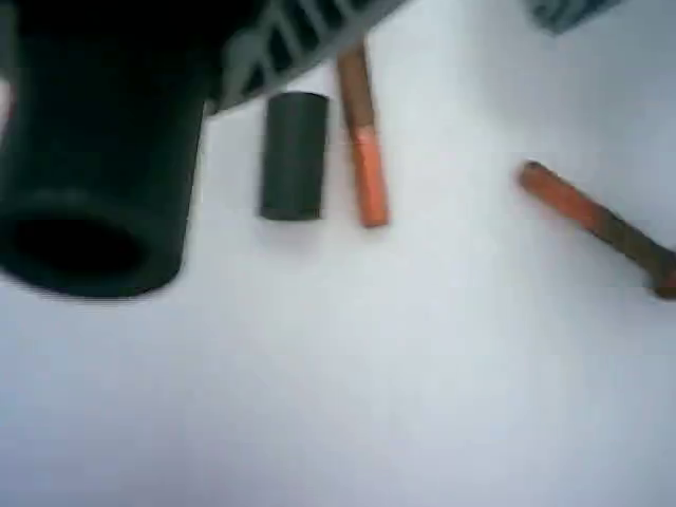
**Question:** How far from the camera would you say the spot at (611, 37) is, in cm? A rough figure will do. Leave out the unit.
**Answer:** 25

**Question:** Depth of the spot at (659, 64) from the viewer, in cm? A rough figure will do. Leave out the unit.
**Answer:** 25

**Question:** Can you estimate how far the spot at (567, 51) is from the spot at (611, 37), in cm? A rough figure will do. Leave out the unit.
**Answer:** 2

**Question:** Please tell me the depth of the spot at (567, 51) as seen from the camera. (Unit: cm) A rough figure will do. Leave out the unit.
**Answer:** 26

